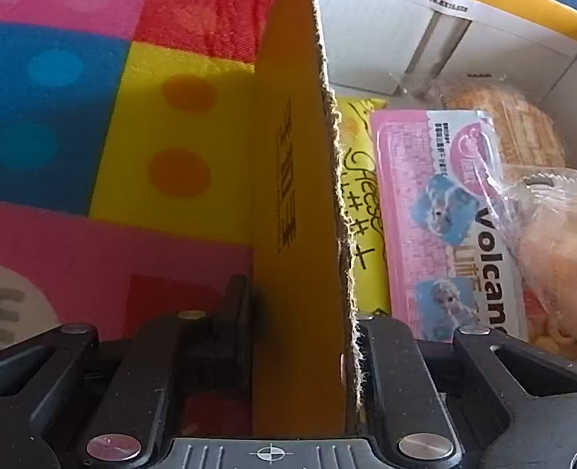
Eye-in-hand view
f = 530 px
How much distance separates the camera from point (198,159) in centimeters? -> 19.3 centimeters.
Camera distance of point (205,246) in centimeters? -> 17.5 centimeters.
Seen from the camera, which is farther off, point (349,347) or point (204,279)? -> Point (204,279).
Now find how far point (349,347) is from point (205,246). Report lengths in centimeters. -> 9.7 centimeters.
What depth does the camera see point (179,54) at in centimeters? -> 22.2 centimeters.
